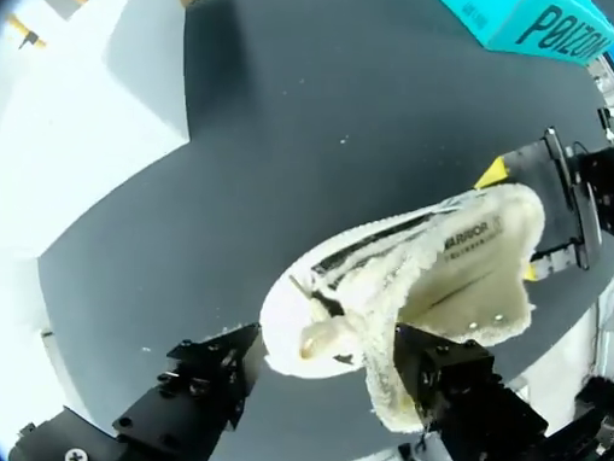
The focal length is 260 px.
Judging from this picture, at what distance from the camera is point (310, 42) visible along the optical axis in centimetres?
22.9

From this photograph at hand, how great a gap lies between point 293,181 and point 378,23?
23.5 cm

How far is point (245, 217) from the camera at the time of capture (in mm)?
216

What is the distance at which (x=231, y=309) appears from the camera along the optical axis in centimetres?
21.0

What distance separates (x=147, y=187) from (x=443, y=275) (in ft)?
0.93

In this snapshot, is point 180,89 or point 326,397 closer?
point 326,397

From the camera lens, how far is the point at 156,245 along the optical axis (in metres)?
0.22

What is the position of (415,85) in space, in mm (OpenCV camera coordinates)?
(111, -156, 221)

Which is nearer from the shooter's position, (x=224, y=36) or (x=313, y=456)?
(x=313, y=456)

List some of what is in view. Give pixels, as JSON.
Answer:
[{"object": "shoebox", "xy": [514, 9]}, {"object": "tongue", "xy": [323, 337]}]

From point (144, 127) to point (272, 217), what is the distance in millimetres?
148

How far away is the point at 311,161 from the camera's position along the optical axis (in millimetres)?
218

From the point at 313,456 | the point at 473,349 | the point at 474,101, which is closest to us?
the point at 473,349

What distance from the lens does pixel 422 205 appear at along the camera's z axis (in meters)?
0.21

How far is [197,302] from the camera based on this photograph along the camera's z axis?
21.1 cm

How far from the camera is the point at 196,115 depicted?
0.23 m

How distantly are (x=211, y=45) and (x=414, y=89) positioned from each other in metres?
0.24

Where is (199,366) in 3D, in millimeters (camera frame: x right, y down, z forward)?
(-37, 44, 71)
